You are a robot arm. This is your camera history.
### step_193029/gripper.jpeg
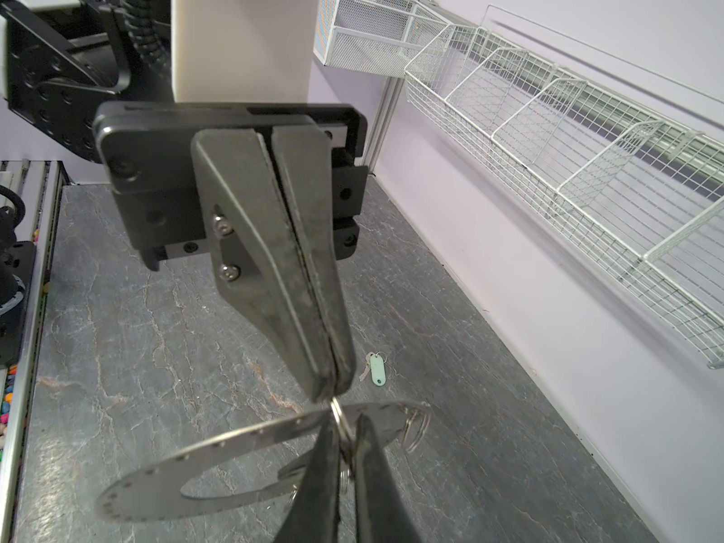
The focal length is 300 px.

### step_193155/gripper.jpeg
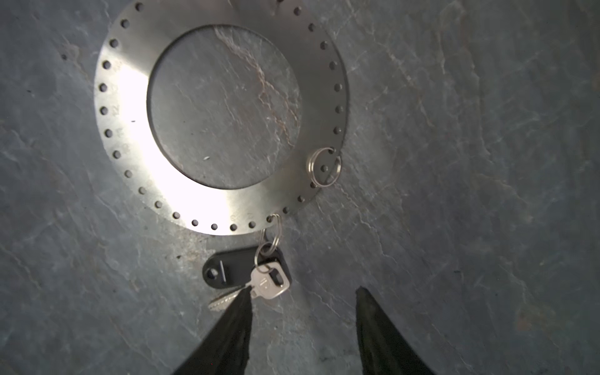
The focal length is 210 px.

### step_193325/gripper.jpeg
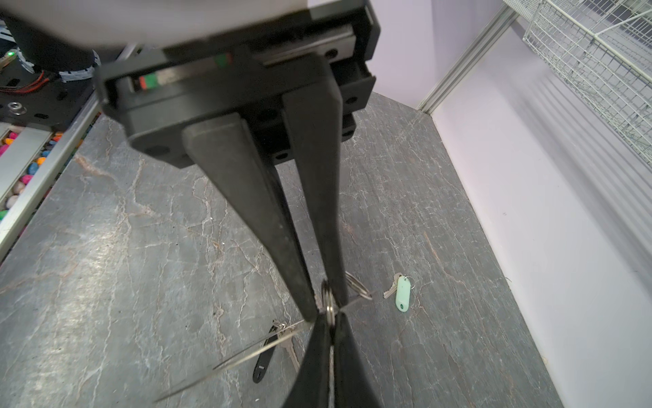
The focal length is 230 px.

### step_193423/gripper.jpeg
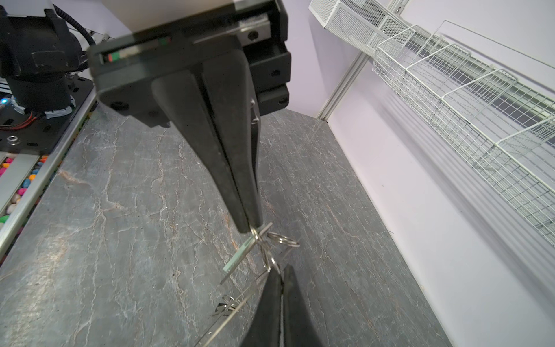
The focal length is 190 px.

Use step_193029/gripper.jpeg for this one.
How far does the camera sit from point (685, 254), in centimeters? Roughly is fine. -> 42
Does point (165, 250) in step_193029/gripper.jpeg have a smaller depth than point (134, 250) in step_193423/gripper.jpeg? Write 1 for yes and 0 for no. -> 1
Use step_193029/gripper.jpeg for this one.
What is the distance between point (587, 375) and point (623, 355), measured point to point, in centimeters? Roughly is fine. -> 6
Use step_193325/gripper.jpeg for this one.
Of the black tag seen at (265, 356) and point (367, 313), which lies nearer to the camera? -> black tag seen at (265, 356)
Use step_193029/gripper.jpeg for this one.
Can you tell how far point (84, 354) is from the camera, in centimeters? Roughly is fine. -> 37
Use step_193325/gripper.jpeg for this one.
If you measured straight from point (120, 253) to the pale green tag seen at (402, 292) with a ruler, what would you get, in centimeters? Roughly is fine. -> 35
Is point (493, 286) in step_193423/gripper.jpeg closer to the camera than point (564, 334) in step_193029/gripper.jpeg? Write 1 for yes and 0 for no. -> 1
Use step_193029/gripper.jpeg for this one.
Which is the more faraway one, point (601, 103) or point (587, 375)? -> point (587, 375)
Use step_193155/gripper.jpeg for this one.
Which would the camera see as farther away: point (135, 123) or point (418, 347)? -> point (418, 347)
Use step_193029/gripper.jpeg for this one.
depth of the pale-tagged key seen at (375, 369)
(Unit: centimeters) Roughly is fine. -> 50
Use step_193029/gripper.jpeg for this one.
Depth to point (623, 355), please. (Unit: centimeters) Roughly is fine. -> 49
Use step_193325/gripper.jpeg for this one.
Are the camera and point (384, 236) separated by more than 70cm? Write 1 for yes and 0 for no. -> 0
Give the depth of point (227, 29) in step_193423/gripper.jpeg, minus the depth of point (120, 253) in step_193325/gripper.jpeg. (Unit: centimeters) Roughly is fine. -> -14
